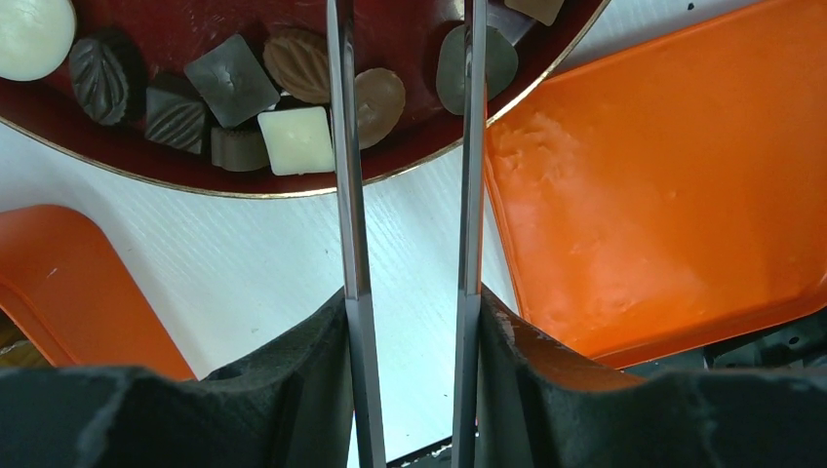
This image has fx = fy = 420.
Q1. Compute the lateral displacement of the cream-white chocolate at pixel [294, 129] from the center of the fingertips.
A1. left: 4.9 centimeters

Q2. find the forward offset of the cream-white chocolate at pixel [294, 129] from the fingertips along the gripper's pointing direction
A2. about 6.2 centimeters

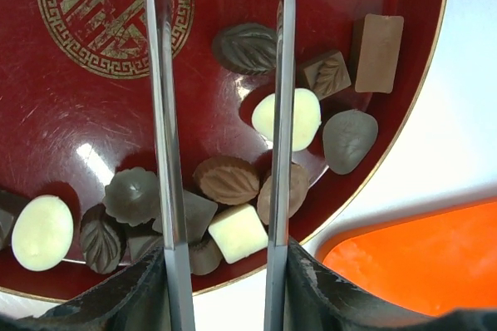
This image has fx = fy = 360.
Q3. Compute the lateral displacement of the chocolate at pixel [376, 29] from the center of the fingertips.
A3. right: 7.3 centimeters

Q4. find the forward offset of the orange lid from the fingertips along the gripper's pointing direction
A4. about 4.4 centimeters

